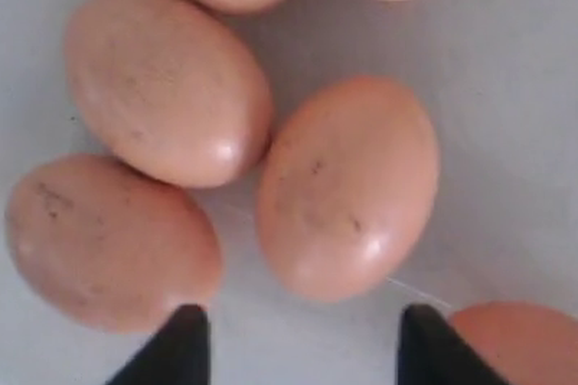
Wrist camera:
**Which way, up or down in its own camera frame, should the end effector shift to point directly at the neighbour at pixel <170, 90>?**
Up

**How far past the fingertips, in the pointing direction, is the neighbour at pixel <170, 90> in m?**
About 0.056 metres

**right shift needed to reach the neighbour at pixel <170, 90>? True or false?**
False

